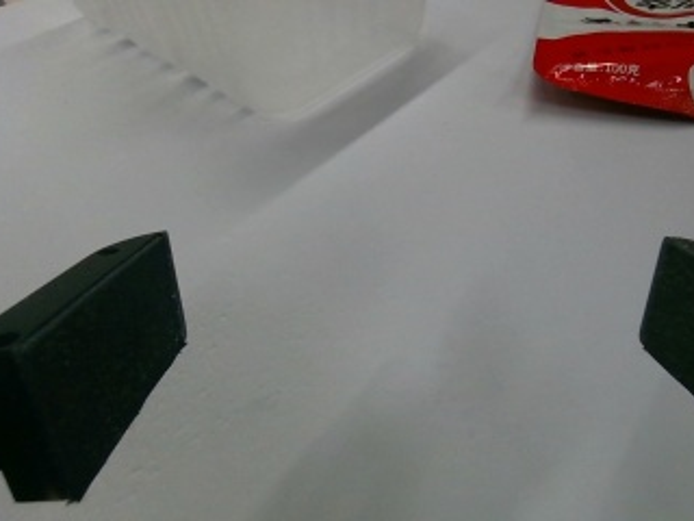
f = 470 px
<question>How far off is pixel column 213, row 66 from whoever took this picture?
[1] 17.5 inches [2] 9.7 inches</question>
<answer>[2] 9.7 inches</answer>
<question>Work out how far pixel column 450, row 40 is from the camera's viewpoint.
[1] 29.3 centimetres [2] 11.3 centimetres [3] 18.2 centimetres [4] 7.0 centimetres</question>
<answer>[1] 29.3 centimetres</answer>
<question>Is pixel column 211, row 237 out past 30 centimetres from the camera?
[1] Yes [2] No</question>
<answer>[2] No</answer>
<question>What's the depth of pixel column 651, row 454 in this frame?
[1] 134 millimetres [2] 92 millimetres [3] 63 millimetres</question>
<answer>[1] 134 millimetres</answer>
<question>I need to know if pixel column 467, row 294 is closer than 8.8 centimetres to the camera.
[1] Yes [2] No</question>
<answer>[2] No</answer>
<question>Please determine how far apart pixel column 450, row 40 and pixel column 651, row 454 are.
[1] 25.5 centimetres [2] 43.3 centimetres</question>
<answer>[1] 25.5 centimetres</answer>
